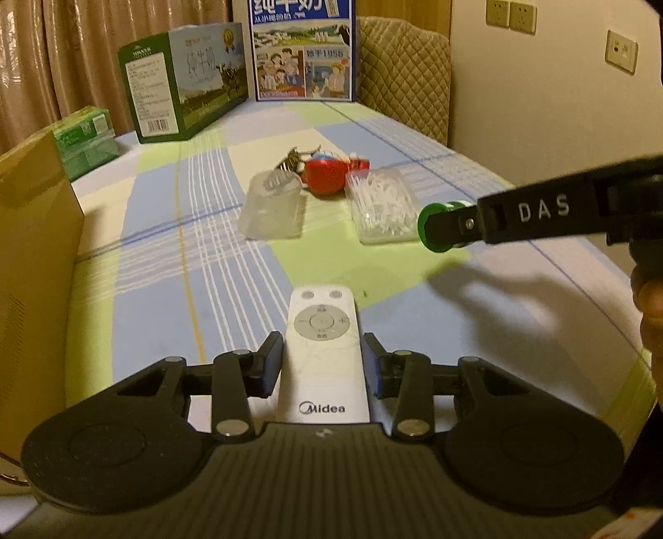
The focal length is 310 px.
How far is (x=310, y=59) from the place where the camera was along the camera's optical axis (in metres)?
0.541

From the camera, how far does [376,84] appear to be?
2.230ft

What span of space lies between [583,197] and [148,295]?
274 millimetres

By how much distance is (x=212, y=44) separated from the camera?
454 millimetres

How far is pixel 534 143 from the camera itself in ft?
2.197

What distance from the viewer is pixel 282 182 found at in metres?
0.304

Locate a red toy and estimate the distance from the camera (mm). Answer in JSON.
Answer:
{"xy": [330, 174], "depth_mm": 296}

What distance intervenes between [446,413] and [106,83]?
1629 millimetres

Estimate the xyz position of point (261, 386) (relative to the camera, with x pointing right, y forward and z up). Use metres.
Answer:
(-0.022, 0.102, -0.043)

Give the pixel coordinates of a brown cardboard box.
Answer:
[33,265]

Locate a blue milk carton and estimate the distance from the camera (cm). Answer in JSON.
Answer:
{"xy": [305, 48], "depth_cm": 52.6}

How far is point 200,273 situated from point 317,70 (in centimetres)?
52.6

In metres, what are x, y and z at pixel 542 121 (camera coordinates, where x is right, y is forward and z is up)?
(0.588, 0.616, 0.382)

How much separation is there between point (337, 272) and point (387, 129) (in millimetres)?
336

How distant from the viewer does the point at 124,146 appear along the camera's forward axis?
493 mm

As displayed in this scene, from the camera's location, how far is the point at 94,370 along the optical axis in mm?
167

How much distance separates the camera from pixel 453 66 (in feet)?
2.613

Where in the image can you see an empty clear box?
(274, 205)

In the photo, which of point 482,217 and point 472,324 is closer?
point 482,217

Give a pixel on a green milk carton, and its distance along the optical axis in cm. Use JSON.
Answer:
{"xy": [187, 79], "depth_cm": 42.1}

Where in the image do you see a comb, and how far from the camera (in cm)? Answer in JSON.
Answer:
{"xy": [290, 162], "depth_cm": 33.8}

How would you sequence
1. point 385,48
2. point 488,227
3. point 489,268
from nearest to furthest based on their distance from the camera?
point 488,227
point 489,268
point 385,48

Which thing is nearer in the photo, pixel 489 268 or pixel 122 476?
pixel 122 476
